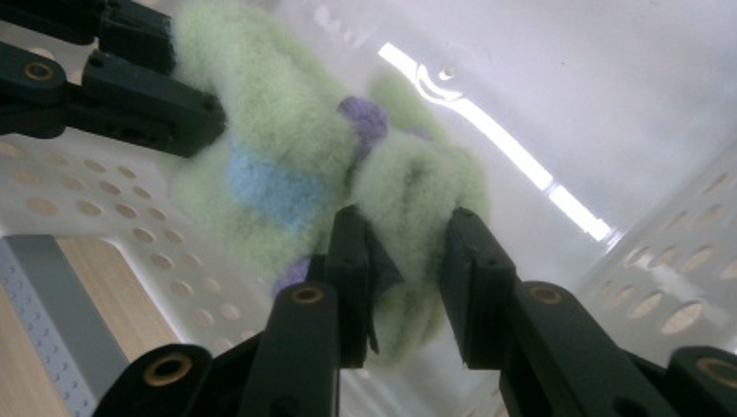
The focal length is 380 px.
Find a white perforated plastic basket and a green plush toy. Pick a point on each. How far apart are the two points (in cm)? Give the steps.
White perforated plastic basket: at (581, 91), depth ~ 15.1 cm
Green plush toy: at (310, 155), depth ~ 9.0 cm
Gap across the image ~ 10.5 cm
Depth gap = 15.1 - 9.0 = 6.1 cm
Distance = sqrt(gap across the image**2 + depth gap**2) = sqrt(10.5**2 + 6.1**2) = 12.1 cm
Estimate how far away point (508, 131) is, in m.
0.157
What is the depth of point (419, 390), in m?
0.155
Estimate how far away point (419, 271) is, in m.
0.093
